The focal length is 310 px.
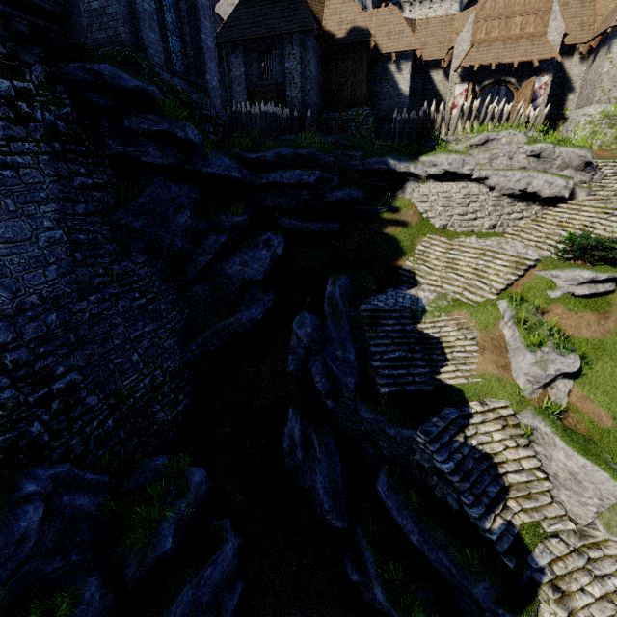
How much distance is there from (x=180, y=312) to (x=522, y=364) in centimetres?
1370

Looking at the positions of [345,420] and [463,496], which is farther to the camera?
[345,420]

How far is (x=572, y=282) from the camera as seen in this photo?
12.5 m

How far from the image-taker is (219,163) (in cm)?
1281

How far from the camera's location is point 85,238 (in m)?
9.60

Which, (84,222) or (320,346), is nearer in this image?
(84,222)

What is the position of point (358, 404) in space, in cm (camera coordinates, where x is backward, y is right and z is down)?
(-1198, 193, 373)

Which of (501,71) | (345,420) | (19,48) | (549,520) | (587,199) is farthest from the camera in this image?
(501,71)

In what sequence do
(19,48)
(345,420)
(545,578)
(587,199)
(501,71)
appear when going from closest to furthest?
(19,48)
(545,578)
(345,420)
(587,199)
(501,71)

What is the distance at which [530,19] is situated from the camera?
20000 mm

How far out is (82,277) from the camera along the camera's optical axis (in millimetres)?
9695

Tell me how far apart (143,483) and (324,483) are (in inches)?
246

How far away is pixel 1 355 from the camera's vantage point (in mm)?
7668

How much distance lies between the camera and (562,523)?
933 cm

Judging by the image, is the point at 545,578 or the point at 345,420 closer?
the point at 545,578

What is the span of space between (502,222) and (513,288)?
20.4ft

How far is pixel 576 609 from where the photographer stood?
26.5 feet

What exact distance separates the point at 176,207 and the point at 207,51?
8145 millimetres

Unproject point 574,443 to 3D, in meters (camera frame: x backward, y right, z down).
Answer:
(-9.84, 8.47, 4.32)

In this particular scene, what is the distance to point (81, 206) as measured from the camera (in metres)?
9.40

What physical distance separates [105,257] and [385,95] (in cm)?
2364

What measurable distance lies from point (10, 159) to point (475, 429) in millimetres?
15834

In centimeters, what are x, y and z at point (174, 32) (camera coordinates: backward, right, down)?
(-1280, -558, -1146)
